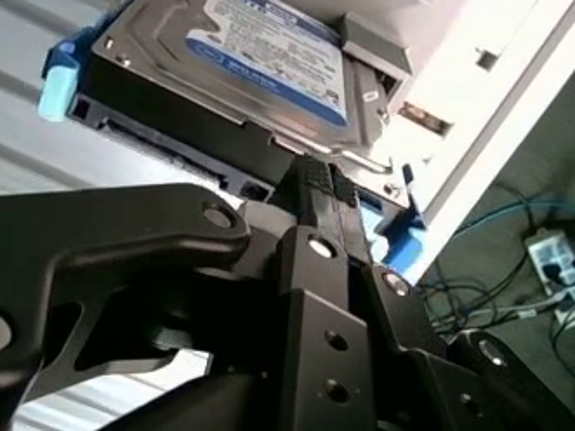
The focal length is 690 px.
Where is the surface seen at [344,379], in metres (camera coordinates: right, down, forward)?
(0.007, 0.021, 0.088)

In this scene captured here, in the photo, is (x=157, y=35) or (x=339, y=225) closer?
(x=339, y=225)

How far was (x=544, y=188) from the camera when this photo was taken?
1.290 meters

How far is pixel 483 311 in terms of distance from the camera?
1.427m

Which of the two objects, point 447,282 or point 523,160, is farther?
point 447,282

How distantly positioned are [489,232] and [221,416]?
131.6 centimetres

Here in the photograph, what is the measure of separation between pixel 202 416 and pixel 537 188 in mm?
1302

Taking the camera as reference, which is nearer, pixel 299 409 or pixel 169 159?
pixel 299 409

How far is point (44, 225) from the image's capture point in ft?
0.297

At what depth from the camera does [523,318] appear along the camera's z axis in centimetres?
142.5

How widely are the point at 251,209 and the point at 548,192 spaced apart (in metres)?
1.258

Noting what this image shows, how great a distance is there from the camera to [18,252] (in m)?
0.083

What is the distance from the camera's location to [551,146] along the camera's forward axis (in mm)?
1249

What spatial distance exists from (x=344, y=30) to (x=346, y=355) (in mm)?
239

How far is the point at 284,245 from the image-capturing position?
0.122 meters

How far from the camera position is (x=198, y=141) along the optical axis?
0.647 feet

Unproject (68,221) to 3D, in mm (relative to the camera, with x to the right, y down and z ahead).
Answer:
(-30, 1, 94)
